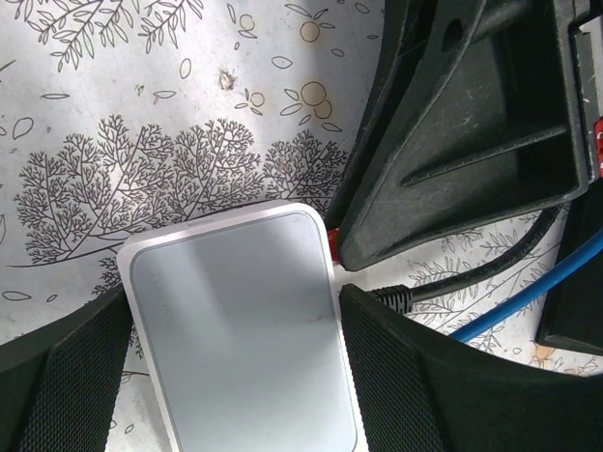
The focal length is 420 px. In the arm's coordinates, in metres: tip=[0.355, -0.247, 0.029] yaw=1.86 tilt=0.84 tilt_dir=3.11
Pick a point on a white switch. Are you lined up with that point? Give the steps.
White switch: at (239, 329)
Where the gripper would land if lowered vertically: (238, 288)
Offset right in the picture ≈ -0.002 m
Offset up in the picture ≈ -0.013 m
Picture right, in the arm's axes = (cos(yaw), sin(yaw)) = (cos(1.86), sin(1.86)) = (-0.285, 0.958)
Picture up, in the arm's axes = (-sin(yaw), cos(yaw)) = (-0.958, -0.285)
Move = offset right × picture right + offset up × picture up = -0.002 × (-0.285, 0.958) + (-0.013) × (-0.958, -0.285) = (0.013, 0.002) m
Goal = tip + move = (0.355, -0.247) + (0.013, 0.002) = (0.368, -0.245) m
Distance to move = √(0.013² + 0.002²) = 0.013 m
Lined up (within 0.02 m)? 0.013 < 0.02, so yes
